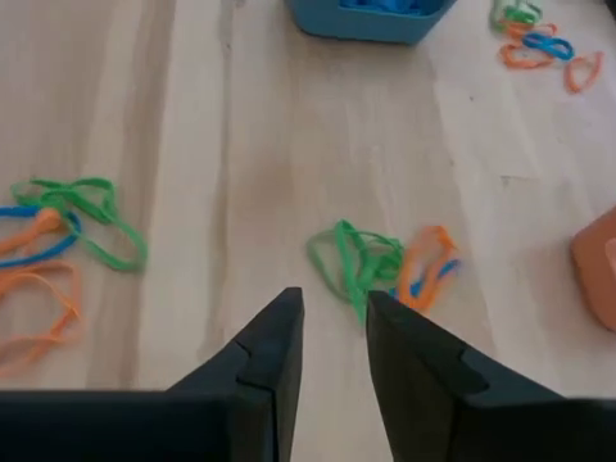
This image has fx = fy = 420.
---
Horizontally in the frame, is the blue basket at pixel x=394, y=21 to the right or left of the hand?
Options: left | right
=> right
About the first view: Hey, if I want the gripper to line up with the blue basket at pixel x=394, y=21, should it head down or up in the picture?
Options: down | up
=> up
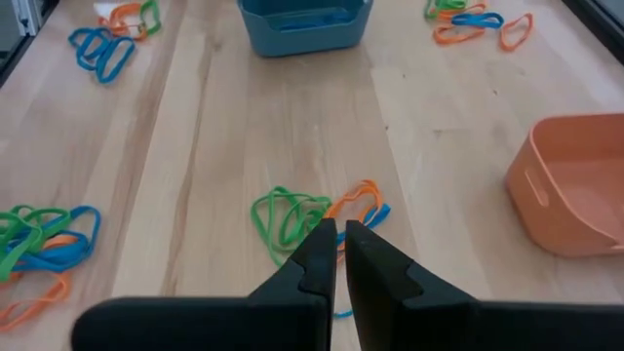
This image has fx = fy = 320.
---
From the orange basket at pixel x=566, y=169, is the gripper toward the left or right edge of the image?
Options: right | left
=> left
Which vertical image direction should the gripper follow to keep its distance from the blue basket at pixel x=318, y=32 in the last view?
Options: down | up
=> down
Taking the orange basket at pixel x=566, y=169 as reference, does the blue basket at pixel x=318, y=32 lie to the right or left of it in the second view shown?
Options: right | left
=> left
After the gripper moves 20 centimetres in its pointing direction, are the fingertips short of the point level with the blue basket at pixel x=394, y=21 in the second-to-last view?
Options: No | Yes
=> Yes
